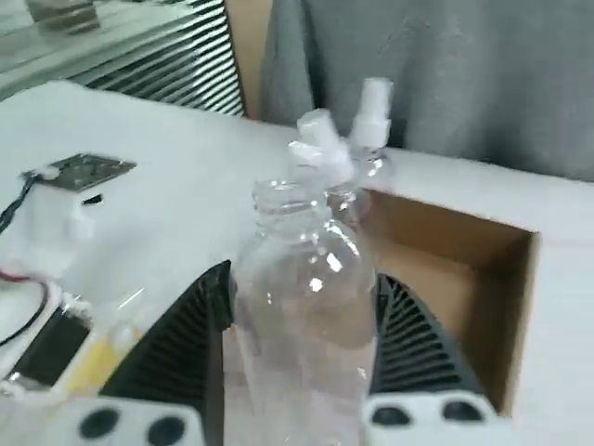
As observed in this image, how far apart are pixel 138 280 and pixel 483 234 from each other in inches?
10.78

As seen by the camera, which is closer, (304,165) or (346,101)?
(304,165)

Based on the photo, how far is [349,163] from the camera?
23.8cm

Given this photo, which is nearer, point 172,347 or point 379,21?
point 172,347

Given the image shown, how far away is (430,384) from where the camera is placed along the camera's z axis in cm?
8.6

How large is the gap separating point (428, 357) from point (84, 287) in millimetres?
323

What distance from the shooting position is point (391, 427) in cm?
7.3

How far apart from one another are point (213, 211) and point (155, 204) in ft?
0.202

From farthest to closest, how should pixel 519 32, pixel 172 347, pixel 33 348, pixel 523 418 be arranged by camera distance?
pixel 519 32 → pixel 523 418 → pixel 33 348 → pixel 172 347

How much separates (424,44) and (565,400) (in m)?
0.316

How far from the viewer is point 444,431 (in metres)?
0.071

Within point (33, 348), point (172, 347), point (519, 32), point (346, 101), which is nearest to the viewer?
point (172, 347)

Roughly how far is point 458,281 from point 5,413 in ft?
1.066

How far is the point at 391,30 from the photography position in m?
0.411

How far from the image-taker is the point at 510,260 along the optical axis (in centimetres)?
31.2

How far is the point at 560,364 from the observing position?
0.279 meters

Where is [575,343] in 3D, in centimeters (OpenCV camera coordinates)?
(18.8, 8.3, 29.1)

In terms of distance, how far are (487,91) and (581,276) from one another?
0.605 ft

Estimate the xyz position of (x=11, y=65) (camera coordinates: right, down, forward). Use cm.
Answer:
(-47.0, -25.2, 66.5)

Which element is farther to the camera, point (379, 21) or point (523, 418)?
point (379, 21)

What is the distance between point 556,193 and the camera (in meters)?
0.422

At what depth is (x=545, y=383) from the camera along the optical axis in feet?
0.882

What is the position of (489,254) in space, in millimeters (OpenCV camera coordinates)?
(139, 23, 318)
